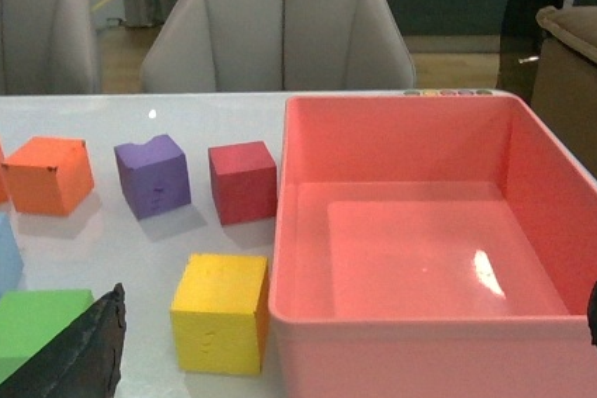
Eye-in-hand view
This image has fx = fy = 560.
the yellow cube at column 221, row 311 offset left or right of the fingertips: 5.4 cm left
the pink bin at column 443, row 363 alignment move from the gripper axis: 8.2 cm right / 19.2 cm down
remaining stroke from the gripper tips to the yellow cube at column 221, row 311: 20.3 cm
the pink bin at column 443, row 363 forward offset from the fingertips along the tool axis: 15.3 cm
